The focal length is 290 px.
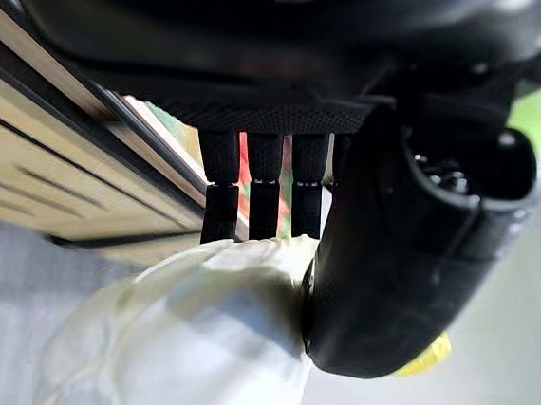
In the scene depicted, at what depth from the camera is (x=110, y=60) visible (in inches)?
2.14

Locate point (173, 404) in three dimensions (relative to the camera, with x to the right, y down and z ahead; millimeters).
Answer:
(-22, 45, 65)

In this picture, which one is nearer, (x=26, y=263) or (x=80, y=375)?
(x=80, y=375)

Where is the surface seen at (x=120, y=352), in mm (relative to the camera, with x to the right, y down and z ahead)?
(-36, 36, 71)

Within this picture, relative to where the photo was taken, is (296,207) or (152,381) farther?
(296,207)

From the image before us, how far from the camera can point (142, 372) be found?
0.07m

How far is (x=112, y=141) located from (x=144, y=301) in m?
0.38

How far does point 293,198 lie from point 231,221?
0.117 feet

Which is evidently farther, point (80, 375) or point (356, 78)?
point (80, 375)

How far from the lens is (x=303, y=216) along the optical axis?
0.492 feet

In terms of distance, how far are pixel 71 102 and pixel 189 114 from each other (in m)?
0.33

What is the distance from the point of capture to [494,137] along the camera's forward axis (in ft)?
0.15

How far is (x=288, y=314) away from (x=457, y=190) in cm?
5.1

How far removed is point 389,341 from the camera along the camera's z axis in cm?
6.0

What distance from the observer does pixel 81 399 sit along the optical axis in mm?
68

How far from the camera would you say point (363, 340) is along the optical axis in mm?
63

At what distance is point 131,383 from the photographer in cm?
6.6

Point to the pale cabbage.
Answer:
(180, 339)
